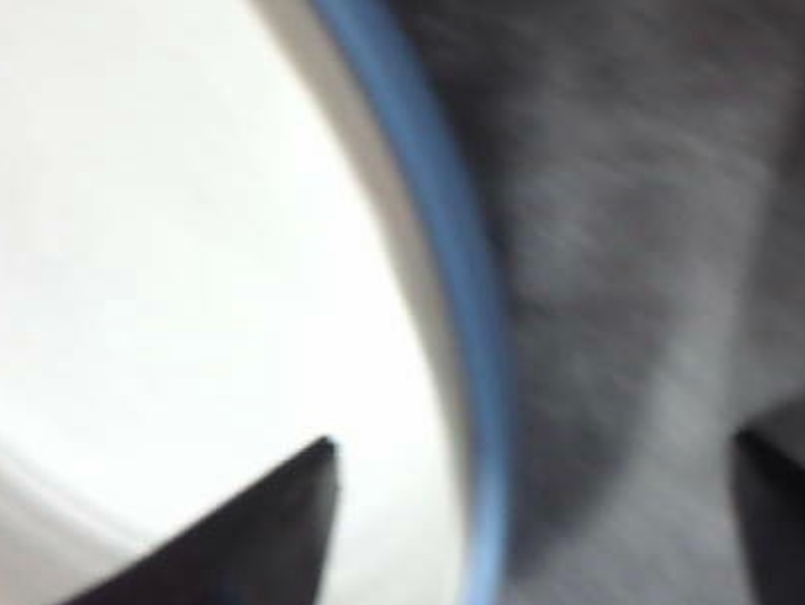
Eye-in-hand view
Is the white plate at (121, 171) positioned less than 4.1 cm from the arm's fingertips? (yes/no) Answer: no
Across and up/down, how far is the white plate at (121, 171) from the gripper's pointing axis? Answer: left: 6.6 cm, up: 3.2 cm
